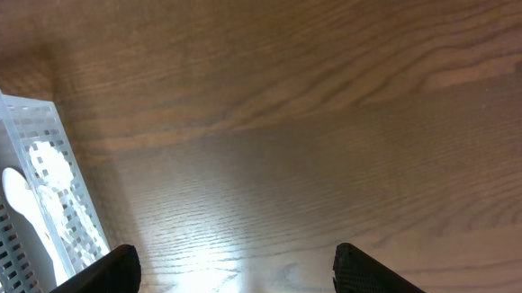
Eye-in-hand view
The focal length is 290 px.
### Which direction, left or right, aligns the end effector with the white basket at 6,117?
Left

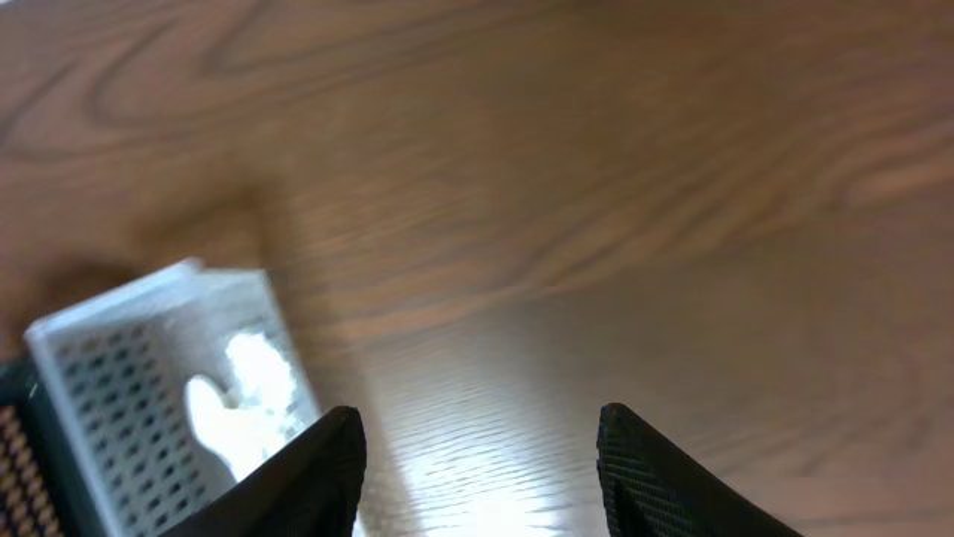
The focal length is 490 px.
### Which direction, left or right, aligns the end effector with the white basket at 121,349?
Left

